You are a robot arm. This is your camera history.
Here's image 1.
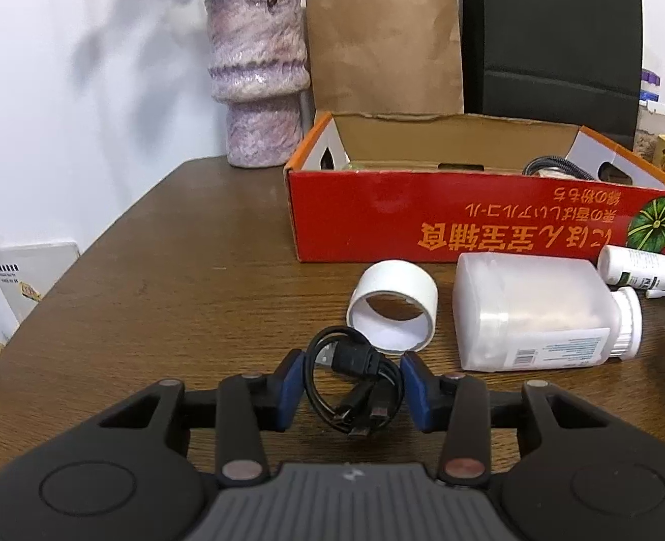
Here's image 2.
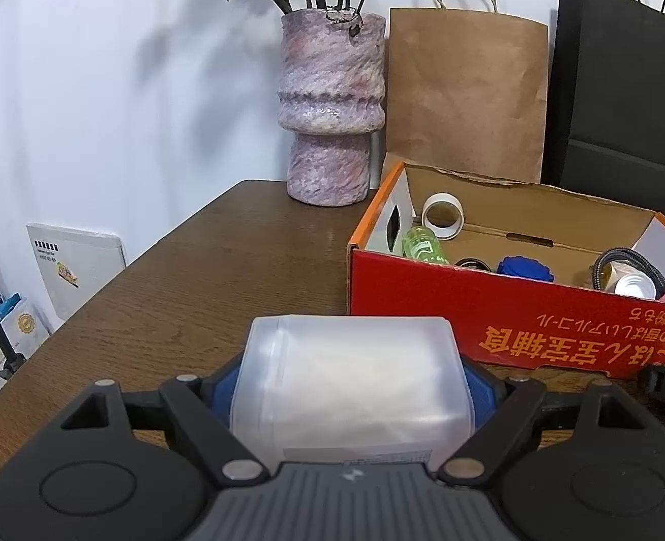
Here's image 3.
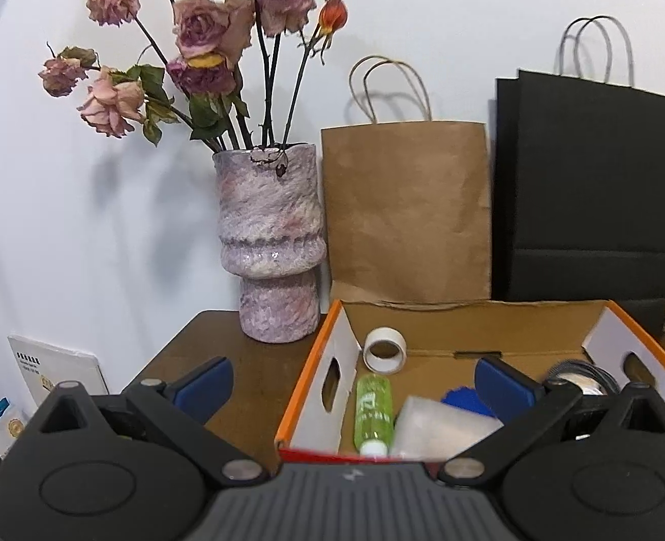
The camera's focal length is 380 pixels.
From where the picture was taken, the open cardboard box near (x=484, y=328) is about 40.1 centimetres away.
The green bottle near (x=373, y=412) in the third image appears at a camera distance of 30.0 centimetres.
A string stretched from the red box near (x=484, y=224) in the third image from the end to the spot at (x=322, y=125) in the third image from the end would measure 20.7 centimetres.
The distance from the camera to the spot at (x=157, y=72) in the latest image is 38.7 centimetres.
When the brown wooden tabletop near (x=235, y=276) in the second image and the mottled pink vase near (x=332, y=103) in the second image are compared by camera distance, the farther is the mottled pink vase.
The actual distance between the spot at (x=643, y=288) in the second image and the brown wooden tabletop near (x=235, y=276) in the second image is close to 37.2 centimetres.
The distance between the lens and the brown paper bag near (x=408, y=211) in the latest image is 44.2 centimetres.
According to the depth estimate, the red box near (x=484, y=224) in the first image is 24.3 centimetres from the camera.
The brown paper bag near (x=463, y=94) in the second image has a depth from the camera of 40.5 centimetres.
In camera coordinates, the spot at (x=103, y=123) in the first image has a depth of 56.5 centimetres.
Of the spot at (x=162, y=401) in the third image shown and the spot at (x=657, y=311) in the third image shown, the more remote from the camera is the spot at (x=657, y=311) in the third image shown.
